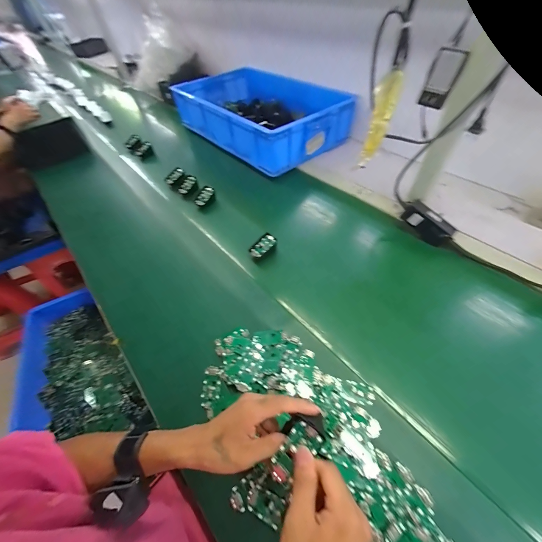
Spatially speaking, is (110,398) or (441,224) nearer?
(441,224)

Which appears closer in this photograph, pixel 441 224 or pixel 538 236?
pixel 441 224

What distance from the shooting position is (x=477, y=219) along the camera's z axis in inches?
27.78

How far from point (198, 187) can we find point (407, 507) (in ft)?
2.779

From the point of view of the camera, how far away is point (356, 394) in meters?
0.398

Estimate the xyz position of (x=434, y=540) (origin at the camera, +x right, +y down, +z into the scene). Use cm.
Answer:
(19.9, 32.7, 29.5)

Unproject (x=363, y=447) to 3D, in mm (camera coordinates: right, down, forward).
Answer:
(133, 254, 349)

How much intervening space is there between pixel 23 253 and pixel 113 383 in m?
0.691

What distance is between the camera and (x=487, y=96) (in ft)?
1.371

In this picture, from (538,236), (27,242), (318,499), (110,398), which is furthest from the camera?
(27,242)

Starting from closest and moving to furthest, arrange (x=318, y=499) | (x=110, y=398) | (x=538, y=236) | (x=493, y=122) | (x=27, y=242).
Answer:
(x=318, y=499)
(x=493, y=122)
(x=538, y=236)
(x=110, y=398)
(x=27, y=242)

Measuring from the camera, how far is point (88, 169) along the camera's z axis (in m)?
1.060

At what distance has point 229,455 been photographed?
0.264 m

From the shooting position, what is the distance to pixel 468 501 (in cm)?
33.8

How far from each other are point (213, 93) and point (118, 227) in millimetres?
819

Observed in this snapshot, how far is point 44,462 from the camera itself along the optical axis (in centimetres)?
26.8

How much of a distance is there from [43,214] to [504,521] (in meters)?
1.561

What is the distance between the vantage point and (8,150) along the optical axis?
1.125 meters

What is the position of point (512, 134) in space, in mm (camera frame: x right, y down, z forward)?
(531, -301, 534)

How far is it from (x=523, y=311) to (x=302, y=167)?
2.366ft

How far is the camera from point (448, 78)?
43.2cm

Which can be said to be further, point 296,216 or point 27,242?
point 27,242

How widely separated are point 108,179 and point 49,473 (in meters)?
1.147
